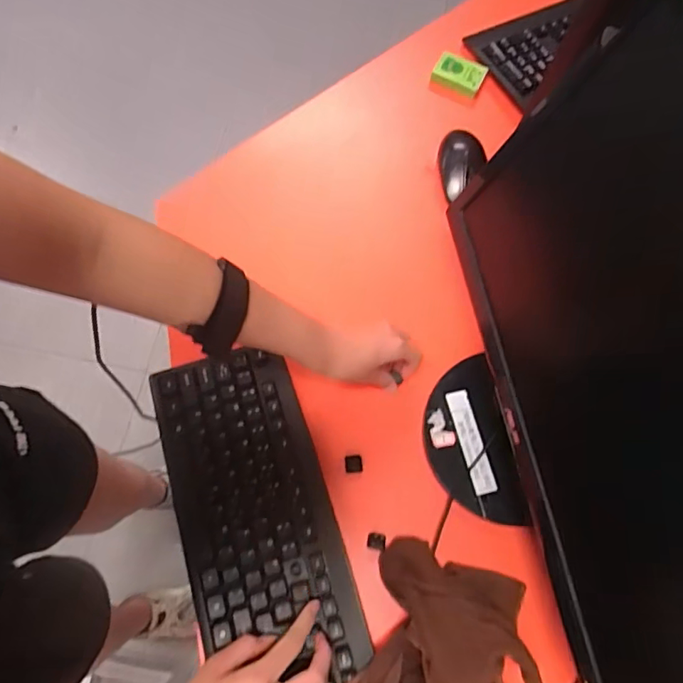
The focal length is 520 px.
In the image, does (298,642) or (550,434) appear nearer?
(298,642)

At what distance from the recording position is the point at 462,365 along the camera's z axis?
22.64 inches

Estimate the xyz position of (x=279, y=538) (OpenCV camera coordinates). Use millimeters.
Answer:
(-58, 183, 488)

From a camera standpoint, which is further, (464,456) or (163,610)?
(163,610)

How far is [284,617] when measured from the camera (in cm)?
47.2

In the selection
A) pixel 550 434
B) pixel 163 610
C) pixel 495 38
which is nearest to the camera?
pixel 550 434

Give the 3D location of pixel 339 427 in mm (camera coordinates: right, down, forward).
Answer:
(-2, 90, 544)

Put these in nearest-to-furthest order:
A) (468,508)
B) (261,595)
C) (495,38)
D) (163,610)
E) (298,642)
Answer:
(298,642) < (261,595) < (468,508) < (495,38) < (163,610)

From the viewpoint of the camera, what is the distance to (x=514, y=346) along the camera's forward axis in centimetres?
60.6

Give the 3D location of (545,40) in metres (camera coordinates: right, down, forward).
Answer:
(0.287, -0.424, 0.739)

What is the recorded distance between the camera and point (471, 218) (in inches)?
20.82

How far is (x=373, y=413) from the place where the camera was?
0.55 meters

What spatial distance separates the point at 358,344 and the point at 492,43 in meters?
0.51

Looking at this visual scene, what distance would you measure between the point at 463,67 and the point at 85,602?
794 mm

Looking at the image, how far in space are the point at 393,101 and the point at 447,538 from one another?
0.54m

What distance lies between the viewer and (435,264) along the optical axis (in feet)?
2.44

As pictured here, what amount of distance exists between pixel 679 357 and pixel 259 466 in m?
0.43

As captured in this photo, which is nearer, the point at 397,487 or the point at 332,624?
the point at 332,624

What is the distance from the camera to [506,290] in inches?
22.73

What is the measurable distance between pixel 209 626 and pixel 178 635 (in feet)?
2.62

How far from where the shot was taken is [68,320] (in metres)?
1.45

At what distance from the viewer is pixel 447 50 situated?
2.404 ft

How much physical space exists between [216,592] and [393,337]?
11.16 inches
